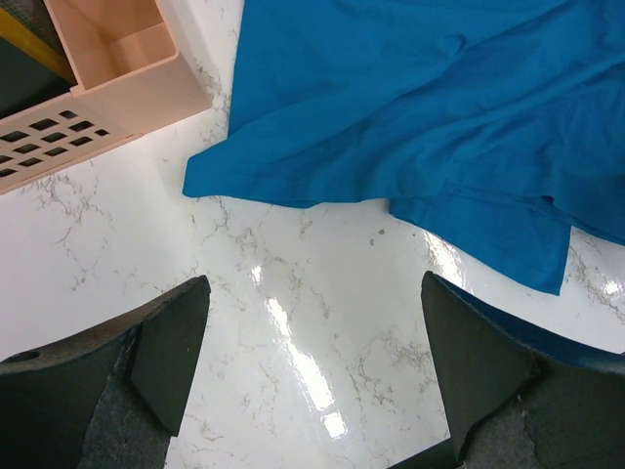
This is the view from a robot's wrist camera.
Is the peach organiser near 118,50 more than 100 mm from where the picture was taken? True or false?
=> True.
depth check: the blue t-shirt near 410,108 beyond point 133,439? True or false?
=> True.
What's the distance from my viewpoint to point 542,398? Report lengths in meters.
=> 0.069 m, roughly.
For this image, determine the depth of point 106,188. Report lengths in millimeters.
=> Close to 315 mm.
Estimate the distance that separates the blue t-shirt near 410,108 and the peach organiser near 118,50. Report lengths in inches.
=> Best guess: 9.6 in.
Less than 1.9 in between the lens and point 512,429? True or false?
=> False.
